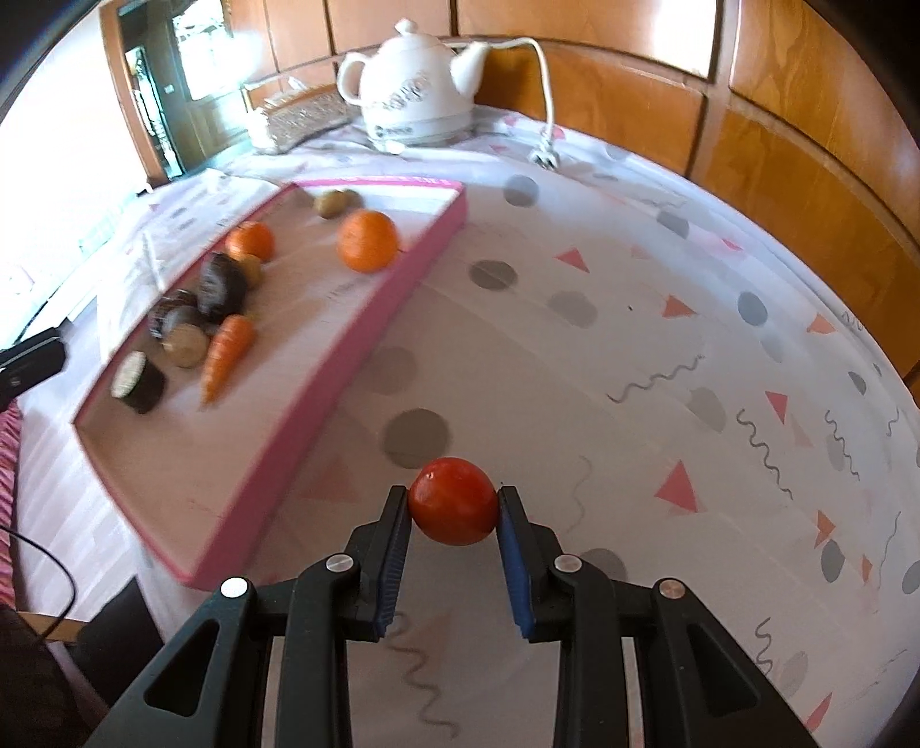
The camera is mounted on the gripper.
Cropping slivers off the image's upper edge, which object is lost sooner, the carrot or the small red tomato @ 452,497?
=> The carrot
Suppose someone pokes the pink tray @ 199,481 so it slides right in the picture; does it go toward the centre or away from the centre of the frame?
=> Toward the centre
Would pulling the carrot to the left bring it closer to the centre of the photo?
=> No
Applying a synthetic depth-of-field filter focused right near the lens, which would lose less detail, the carrot or the small red tomato @ 452,497?
=> The small red tomato
Seen from the camera, is the motion left or right when the hand shifts sideways from where the carrot is to where the small red tomato @ 452,497 is?
=> Right
Sorting the small red tomato @ 452,497 and the carrot by pixel row counted from the top, smallest first, which ends up first in the list: the small red tomato @ 452,497 or the carrot?
=> The carrot
